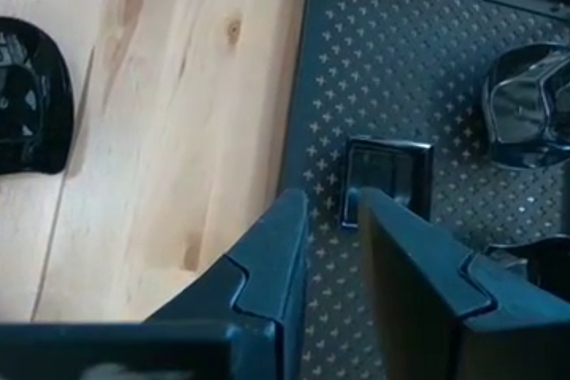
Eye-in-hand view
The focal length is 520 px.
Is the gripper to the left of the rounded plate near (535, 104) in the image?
Yep
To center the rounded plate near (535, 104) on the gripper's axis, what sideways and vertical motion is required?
Right by 158 mm and down by 55 mm
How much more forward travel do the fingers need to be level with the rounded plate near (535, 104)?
~250 mm
